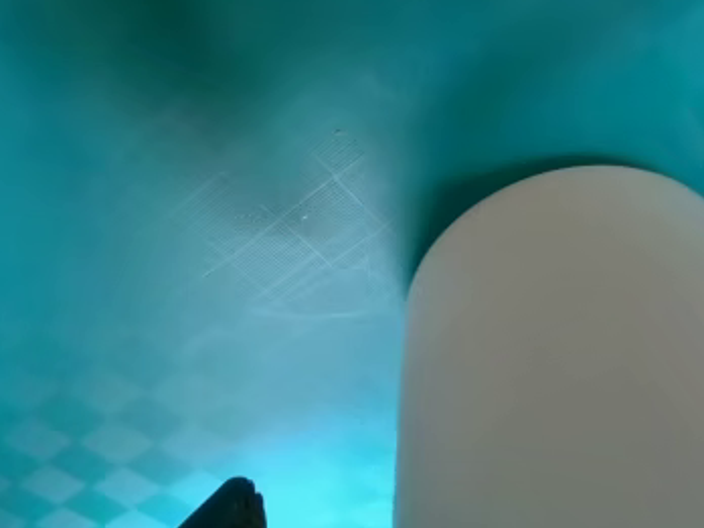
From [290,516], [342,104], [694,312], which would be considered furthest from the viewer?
[290,516]

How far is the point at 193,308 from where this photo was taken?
4.91 inches

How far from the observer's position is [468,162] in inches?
4.19

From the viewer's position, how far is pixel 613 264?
3.45 inches

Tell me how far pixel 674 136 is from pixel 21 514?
17.1 centimetres

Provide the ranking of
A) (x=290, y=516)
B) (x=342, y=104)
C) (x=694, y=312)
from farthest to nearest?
(x=290, y=516) > (x=342, y=104) > (x=694, y=312)

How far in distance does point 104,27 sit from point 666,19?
0.079m

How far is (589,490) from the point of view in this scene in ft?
0.214

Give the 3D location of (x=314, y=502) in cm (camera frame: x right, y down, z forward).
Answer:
(-0.9, 6.0, 16.4)

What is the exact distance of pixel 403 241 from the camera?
4.56 inches

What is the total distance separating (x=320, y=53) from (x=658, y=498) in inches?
2.81

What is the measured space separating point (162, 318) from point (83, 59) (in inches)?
1.97

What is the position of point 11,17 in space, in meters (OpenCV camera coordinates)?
(-0.047, -0.034, 0.092)

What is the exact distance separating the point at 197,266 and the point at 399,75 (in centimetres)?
4.9

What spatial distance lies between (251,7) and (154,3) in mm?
13

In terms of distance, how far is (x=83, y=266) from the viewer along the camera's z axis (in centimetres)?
11.8

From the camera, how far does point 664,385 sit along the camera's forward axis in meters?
0.071

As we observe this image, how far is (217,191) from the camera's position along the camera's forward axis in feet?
0.359

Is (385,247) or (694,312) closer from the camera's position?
(694,312)

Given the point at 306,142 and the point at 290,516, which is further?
the point at 290,516

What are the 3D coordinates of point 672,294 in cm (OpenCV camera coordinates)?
(4.1, 0.4, 8.2)

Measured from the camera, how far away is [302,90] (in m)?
0.099

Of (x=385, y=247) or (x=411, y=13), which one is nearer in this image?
(x=411, y=13)
